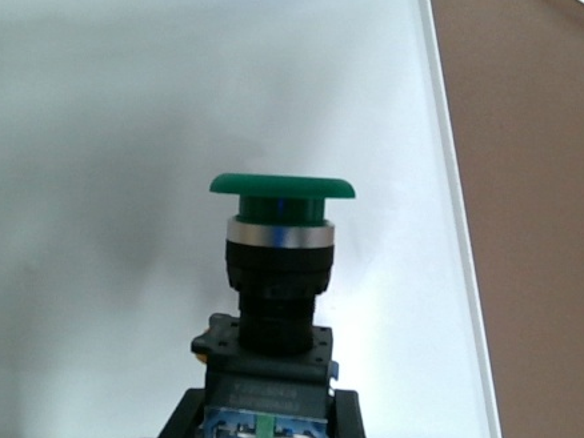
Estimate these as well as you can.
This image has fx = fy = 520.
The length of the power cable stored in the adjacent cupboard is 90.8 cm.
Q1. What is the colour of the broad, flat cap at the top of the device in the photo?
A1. The cap is green.

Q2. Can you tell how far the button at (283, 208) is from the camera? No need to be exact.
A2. 13 centimeters.

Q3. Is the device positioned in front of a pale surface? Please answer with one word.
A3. Yes

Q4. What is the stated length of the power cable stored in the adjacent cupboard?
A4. The power cable is stated to be 90.8 cm long.

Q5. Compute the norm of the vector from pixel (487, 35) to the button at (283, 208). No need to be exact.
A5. 24 centimeters.

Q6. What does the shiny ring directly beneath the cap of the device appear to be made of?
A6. Silver-coloured metal

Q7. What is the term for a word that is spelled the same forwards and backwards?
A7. A palindrome

